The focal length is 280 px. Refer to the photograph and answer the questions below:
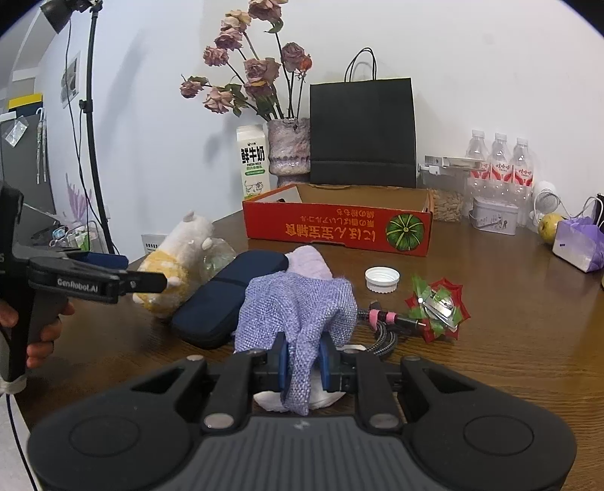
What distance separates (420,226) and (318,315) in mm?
306

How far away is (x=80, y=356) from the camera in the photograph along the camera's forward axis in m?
0.223

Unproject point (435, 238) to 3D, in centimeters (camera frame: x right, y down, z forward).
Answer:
(24.1, -6.1, 46.9)

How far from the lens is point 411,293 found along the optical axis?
30.8cm

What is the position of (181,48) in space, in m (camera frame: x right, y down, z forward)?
(-0.459, -0.844, 0.731)

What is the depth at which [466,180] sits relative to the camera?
1.716 feet

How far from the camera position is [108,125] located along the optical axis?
3.446 ft

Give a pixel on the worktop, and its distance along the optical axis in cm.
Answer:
(510,332), 22.2 cm

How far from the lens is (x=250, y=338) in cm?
14.1

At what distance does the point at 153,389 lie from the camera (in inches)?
2.70

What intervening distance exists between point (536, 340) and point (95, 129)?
1892mm

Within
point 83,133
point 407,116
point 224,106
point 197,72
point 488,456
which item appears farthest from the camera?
point 83,133

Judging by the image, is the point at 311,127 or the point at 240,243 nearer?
the point at 240,243

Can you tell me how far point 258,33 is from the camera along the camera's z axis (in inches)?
24.57

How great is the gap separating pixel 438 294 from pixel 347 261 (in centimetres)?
18.2

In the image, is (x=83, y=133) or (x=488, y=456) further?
(x=83, y=133)

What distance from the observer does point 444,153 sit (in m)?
0.596

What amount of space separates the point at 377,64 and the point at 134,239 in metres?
1.350
